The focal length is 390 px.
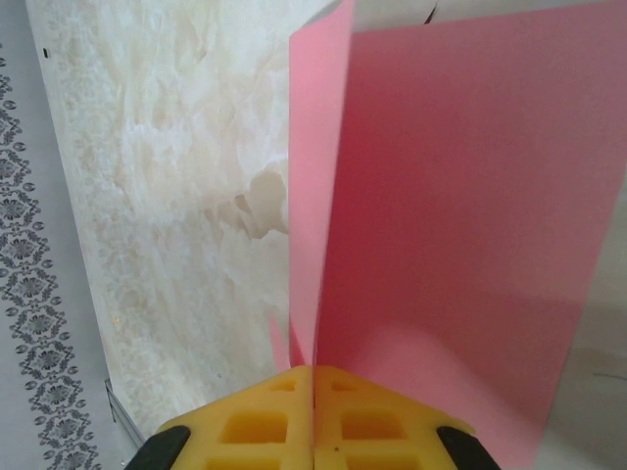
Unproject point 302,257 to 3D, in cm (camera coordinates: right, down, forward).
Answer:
(-0.4, 0.7, 14.2)

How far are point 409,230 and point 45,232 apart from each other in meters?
0.629

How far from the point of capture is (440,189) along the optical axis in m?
0.093

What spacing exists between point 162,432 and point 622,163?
0.090 meters

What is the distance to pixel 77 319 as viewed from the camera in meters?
0.599

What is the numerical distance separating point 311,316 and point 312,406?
0.241 feet

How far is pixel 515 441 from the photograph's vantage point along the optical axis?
0.301ft

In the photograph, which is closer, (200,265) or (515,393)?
(515,393)

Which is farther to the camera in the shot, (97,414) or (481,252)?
(97,414)

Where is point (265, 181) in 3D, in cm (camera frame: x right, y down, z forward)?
(-1.9, -2.3, 15.3)

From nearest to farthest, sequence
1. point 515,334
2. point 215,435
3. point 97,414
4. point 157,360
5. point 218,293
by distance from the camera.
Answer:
1. point 215,435
2. point 515,334
3. point 218,293
4. point 157,360
5. point 97,414

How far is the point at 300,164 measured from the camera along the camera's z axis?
132mm

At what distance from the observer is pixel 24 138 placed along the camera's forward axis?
0.544m

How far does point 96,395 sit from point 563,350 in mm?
717

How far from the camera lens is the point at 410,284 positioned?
0.345ft

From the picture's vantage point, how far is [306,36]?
11.9 cm

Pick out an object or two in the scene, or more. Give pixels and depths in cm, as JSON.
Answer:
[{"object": "paper", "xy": [460, 216], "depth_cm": 9.0}]

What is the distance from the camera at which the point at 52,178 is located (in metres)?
0.564
